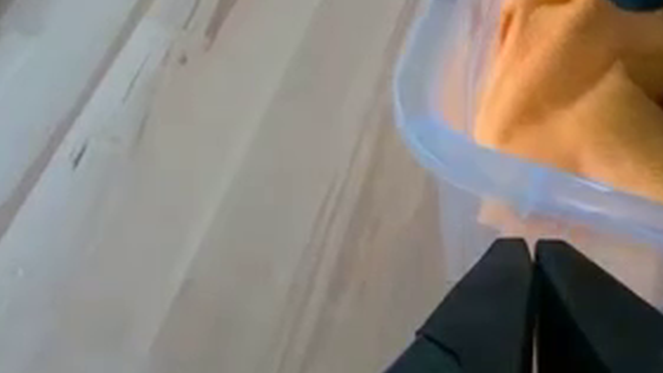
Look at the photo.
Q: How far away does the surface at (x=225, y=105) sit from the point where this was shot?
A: 41.1 centimeters
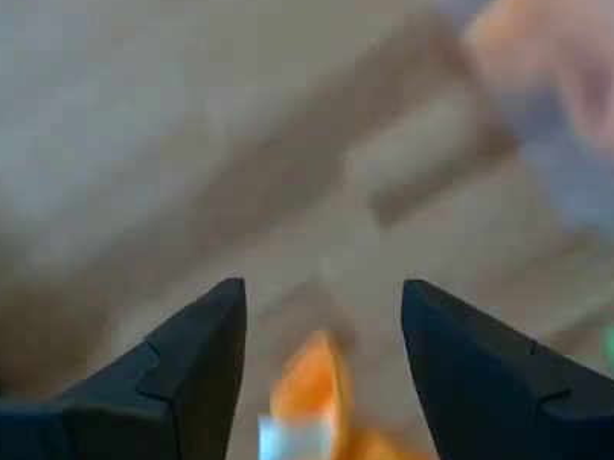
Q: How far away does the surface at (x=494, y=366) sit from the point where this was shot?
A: 7.1 centimeters
